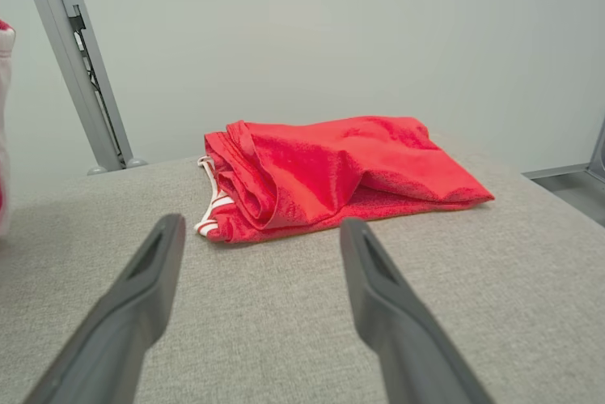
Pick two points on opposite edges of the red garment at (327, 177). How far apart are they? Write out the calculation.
Physical size ~ 19.9 cm
Endpoints: (213, 183), (466, 171)
Apparent size = sqrt((466 - 213)**2 + (183 - 171)**2) = 253 px
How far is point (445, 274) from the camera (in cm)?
23.9
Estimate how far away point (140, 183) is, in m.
0.39
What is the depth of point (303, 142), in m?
0.32
